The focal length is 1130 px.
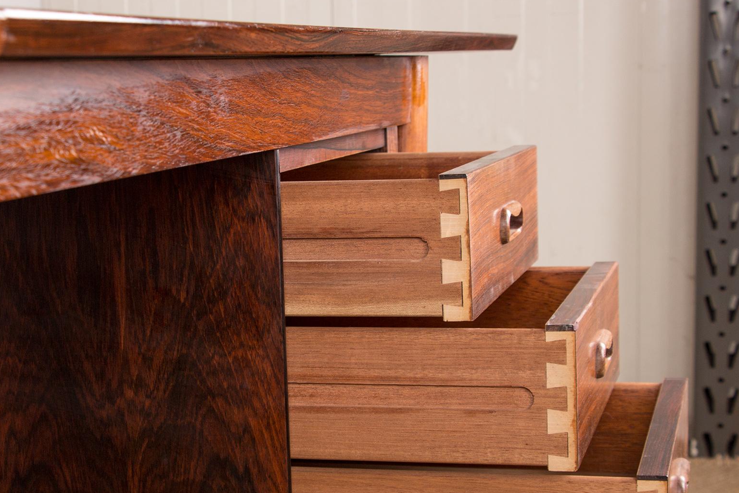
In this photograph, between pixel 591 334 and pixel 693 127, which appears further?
pixel 693 127

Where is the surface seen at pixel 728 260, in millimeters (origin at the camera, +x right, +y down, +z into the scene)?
(753, 31, 2446)

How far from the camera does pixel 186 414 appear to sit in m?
0.74

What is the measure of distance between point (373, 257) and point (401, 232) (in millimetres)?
32

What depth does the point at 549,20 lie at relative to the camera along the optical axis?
8.35ft

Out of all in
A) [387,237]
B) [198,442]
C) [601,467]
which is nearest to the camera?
[198,442]

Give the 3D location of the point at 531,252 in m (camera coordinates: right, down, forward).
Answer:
(0.17, 0.01, 1.22)

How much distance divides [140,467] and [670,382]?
0.70 meters

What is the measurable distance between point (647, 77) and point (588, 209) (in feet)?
1.02

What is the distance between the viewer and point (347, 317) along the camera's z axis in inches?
44.4

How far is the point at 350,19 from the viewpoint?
265 centimetres

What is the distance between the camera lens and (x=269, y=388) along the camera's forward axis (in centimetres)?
73

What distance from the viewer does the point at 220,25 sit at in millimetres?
580

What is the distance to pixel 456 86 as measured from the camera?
260 cm

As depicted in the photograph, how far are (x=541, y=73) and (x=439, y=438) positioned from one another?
172cm

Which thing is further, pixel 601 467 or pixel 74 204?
pixel 601 467

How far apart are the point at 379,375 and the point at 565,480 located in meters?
0.18

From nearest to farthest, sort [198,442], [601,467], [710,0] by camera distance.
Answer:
[198,442] < [601,467] < [710,0]

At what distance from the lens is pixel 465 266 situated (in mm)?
904

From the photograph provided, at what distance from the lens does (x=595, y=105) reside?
8.37 feet

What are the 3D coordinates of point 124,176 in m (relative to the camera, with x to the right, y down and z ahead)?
(-0.11, -0.03, 0.51)

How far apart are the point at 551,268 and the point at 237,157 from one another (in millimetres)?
708

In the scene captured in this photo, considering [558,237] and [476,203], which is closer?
[476,203]
